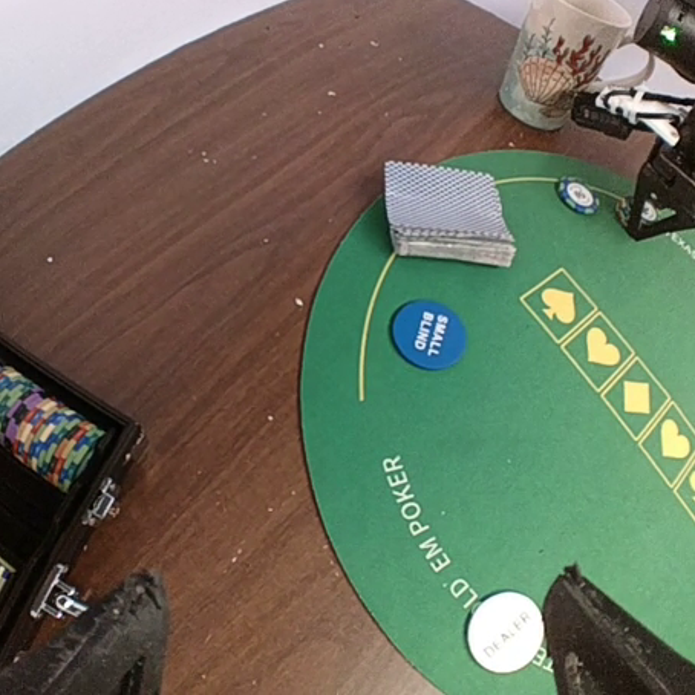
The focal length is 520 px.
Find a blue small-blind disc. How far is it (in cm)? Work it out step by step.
Position in the image: (426, 328)
Opposite edges: (392, 336), (466, 336)
Apparent size = 466 - 392 = 74 px
Actual size ≈ 4.9 cm
Distance from the camera = focal length · actual size / apparent size = 520 · 4.9 / 74 = 34.4 cm
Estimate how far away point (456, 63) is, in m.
0.490
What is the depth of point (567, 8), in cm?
33.9
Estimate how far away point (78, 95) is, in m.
0.380
